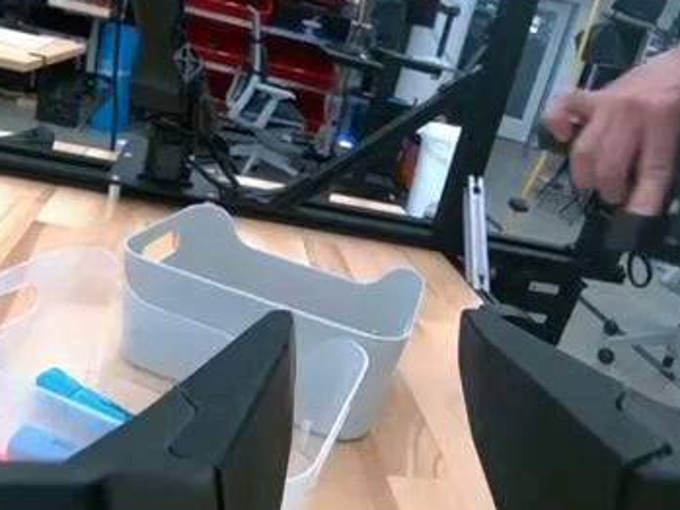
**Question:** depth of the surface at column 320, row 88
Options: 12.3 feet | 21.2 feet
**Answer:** 12.3 feet

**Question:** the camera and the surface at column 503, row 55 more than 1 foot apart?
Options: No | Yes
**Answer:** Yes

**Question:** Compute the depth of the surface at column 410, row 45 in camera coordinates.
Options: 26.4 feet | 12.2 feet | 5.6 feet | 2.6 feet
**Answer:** 12.2 feet

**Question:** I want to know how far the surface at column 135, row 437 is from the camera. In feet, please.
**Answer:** 0.2 feet

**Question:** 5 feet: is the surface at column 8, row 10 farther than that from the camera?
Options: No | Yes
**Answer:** Yes

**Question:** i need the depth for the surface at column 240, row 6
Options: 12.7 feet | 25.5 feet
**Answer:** 12.7 feet

